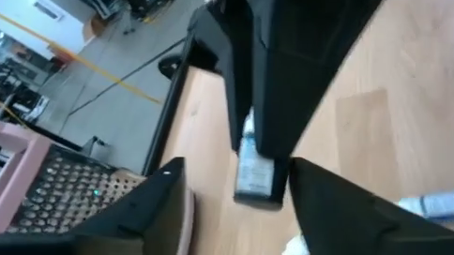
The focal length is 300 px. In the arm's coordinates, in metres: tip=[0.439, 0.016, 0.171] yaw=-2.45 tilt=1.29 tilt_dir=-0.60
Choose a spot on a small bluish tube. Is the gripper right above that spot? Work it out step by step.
Small bluish tube: at (435, 205)
Where the gripper would land: (235, 167)
Error right in the image ≈ 0.042 m
Error up in the image ≈ 0.037 m, ignoring height (the point only appears below the landing spot because of the viewpoint)
Image right, in the arm's axes = (cos(yaw), sin(yaw)) = (cos(-2.45), sin(-2.45)) = (-0.770, -0.638)
Image up, in the arm's axes = (-sin(yaw), cos(yaw)) = (0.638, -0.770)
Move = error right * image right + error up * image up = 0.042 * (-0.770, -0.638) + 0.037 * (0.638, -0.770) = (-0.009, -0.055) m
Target = tip + move = (0.439, 0.016) + (-0.009, -0.055) = (0.430, -0.039) m
Distance to move = sqrt((-0.009)^2 + (-0.055)^2) = 0.056 m
Lined up (within 0.02 m)? 0.056 >= 0.02, so no
